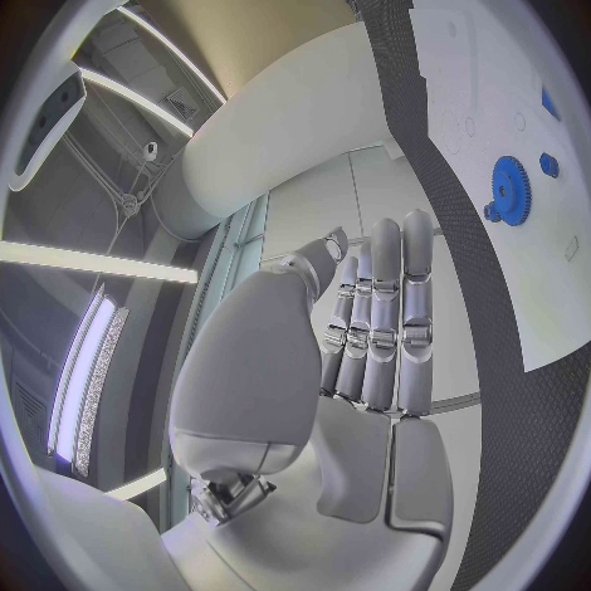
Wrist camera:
closer to camera (the spot at (238, 249) vs the spot at (312, 219)) = The spot at (312, 219).
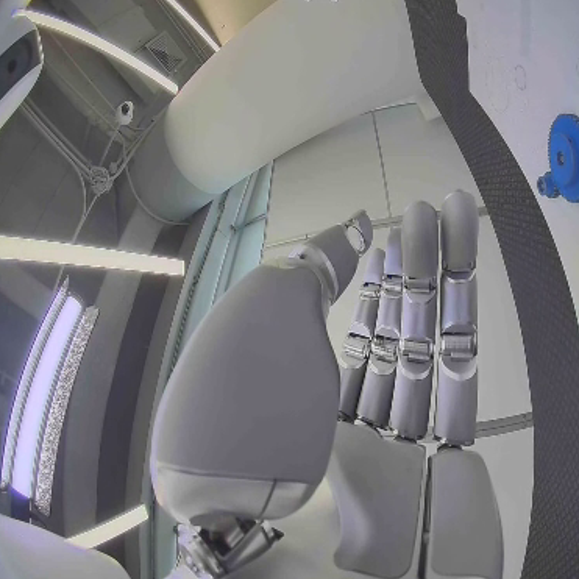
closer to camera (the spot at (184, 320) vs the spot at (314, 113)) = The spot at (314, 113).
